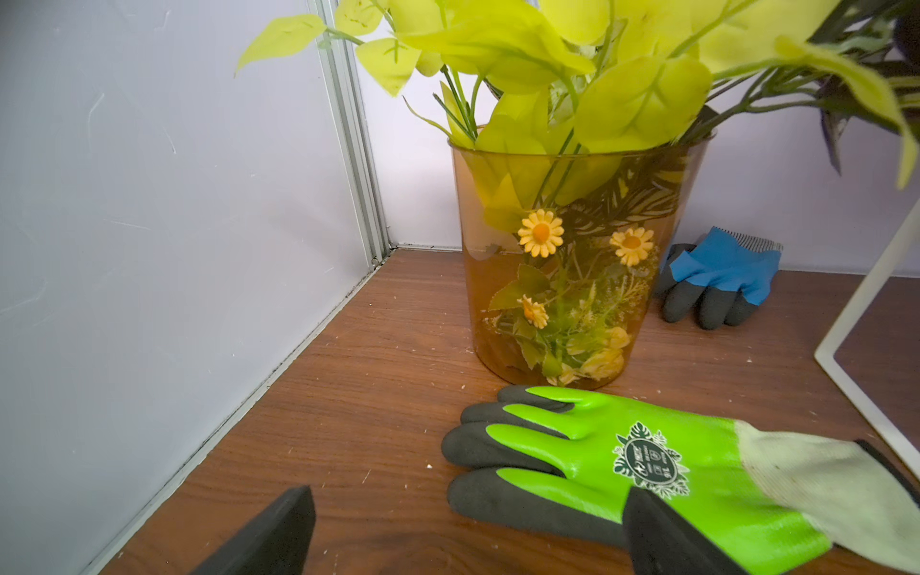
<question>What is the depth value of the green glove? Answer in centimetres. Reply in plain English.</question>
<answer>17.4 cm, roughly.</answer>
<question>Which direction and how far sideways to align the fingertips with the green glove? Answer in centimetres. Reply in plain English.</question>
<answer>17.3 cm right, approximately.</answer>
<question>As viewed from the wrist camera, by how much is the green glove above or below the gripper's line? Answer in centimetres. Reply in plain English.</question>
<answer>7.5 cm down relative to the gripper axis.</answer>
